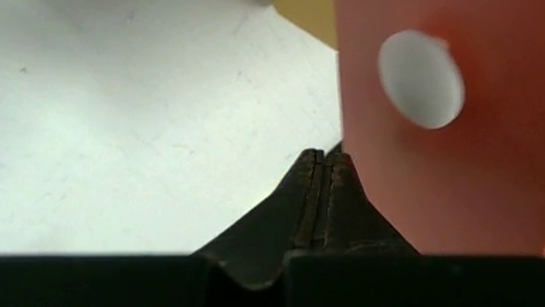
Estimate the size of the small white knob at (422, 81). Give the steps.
Actual size ≈ 2.2 cm
Edges: (398, 32), (444, 125)
Size in the image = √((444 - 398)² + (125 - 32)²) = 104 px
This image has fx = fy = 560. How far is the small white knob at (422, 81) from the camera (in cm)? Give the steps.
Distance from the camera = focal length × actual size / size in the image = 560 × 2.2 / 104 = 11.8 cm
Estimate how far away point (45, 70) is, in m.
0.247
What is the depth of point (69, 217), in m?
0.292
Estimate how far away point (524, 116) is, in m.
0.103
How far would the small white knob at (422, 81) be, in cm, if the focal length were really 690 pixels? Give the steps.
Distance from the camera = focal length × actual size / size in the image = 690 × 2.2 / 104 = 14.6 cm
